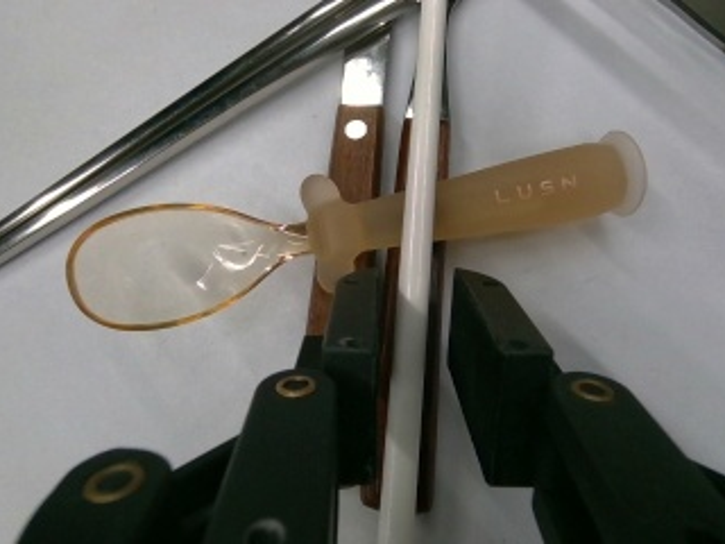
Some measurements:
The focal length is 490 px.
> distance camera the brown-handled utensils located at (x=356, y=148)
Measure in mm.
130 millimetres
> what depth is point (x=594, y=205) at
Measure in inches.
4.5 inches
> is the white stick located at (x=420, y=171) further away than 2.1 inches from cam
yes
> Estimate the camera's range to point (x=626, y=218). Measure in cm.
13.2 centimetres
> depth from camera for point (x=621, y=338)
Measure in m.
0.124 metres
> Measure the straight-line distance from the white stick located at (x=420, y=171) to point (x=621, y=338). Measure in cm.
6.7 centimetres
